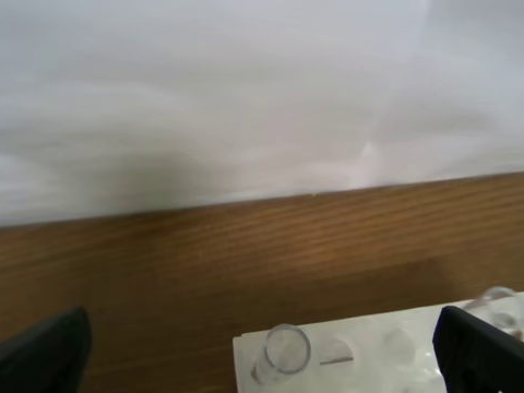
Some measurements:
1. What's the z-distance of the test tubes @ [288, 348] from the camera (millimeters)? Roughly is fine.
160 millimetres
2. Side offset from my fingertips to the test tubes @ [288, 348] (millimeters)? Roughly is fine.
11 millimetres to the right
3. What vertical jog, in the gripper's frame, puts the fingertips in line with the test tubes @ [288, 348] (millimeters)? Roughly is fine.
58 millimetres down
